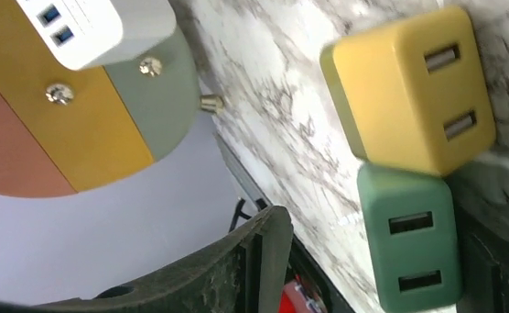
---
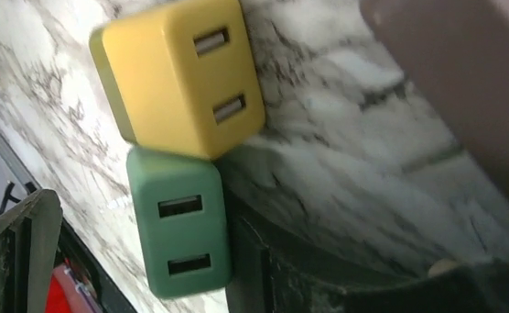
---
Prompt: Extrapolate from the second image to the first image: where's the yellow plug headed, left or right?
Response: Right

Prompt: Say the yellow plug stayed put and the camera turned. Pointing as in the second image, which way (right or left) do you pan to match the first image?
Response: Left

